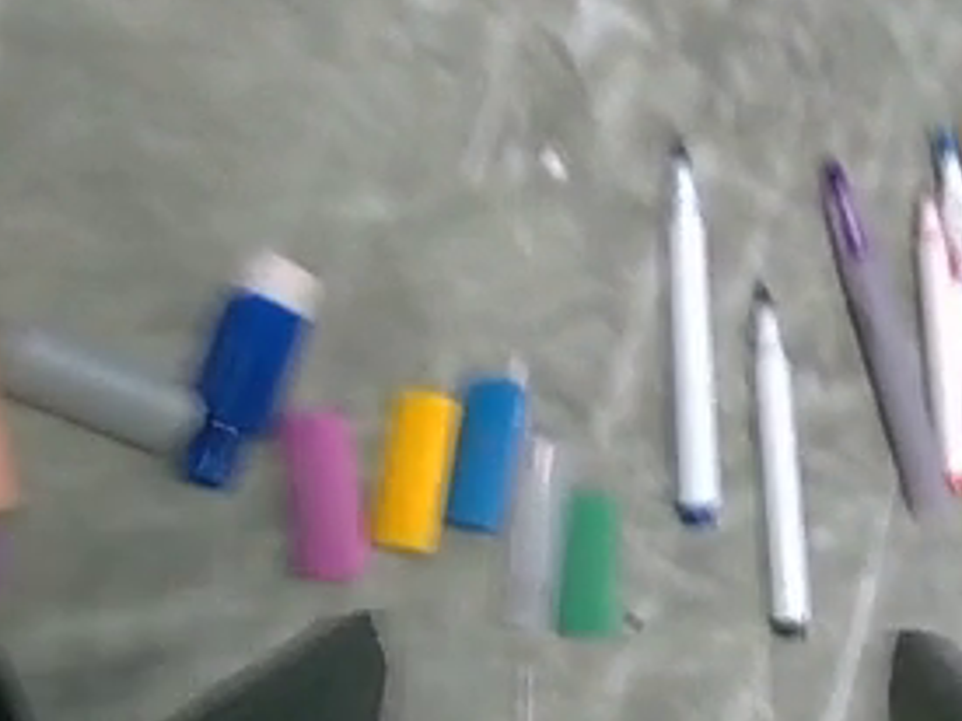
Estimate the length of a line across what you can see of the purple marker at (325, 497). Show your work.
True size ≈ 3.1 cm
Endpoints: (318, 412), (332, 580)
Apparent size = √((332 - 318)² + (580 - 412)²) = 169 px
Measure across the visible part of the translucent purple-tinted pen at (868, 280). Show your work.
True size ≈ 10.2 cm
Endpoints: (832, 158), (935, 507)
Apparent size = √((935 - 832)² + (507 - 158)²) = 364 px
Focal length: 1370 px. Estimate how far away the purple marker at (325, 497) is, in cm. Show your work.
Distance = focal length · true size / apparent size = 1370 · 3.1 / 169 = 25.1 cm
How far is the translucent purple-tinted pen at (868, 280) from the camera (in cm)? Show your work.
Distance = focal length · true size / apparent size = 1370 · 10.2 / 364 = 38.4 cm
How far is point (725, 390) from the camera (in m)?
0.34
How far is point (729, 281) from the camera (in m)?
0.33
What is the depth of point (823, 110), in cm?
35.6
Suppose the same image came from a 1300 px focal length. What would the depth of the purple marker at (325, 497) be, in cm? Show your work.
Distance = focal length · true size / apparent size = 1300 · 3.1 / 169 = 23.8 cm
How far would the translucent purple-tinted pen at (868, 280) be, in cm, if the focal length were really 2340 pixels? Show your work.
Distance = focal length · true size / apparent size = 2340 · 10.2 / 364 = 65.6 cm
